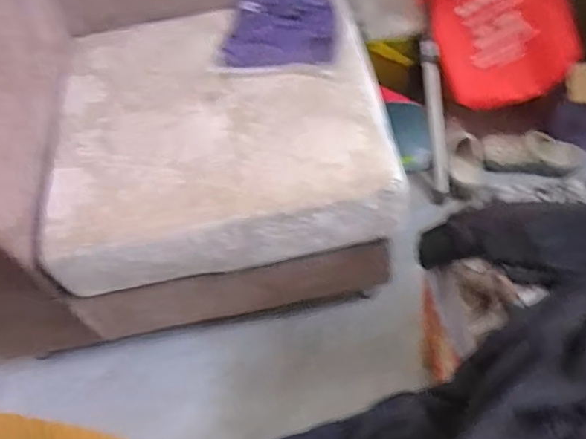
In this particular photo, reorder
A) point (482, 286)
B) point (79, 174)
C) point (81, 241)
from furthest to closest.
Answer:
1. point (79, 174)
2. point (81, 241)
3. point (482, 286)

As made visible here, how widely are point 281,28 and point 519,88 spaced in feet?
1.990

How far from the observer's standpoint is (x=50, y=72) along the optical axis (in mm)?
1276

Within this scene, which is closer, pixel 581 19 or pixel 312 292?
pixel 312 292

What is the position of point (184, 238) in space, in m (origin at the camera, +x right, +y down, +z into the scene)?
(-0.187, 0.037, 0.984)

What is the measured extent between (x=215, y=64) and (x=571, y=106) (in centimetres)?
85.1

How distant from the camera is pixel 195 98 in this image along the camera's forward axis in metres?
1.184

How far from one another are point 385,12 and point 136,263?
0.933 m

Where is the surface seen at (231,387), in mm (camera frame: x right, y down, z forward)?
(-149, 415, 1316)

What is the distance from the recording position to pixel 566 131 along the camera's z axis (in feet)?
4.438

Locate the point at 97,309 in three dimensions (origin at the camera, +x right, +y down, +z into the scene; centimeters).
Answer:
(-39.5, 18.8, 114.6)

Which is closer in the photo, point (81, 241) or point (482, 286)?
point (482, 286)

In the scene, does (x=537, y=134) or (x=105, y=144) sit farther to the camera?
(x=537, y=134)

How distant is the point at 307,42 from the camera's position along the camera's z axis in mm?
1211

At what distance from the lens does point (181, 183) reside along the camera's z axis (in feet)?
3.386

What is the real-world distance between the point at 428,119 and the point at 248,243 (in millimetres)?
683

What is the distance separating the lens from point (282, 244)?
103.0 centimetres

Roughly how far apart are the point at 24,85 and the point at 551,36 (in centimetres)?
117.6

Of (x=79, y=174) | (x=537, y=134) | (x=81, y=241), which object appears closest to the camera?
(x=81, y=241)

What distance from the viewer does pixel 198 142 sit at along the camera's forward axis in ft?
3.626

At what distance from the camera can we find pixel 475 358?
24.65 inches

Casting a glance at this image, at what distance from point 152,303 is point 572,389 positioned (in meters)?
0.878

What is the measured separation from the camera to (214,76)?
1.196 m
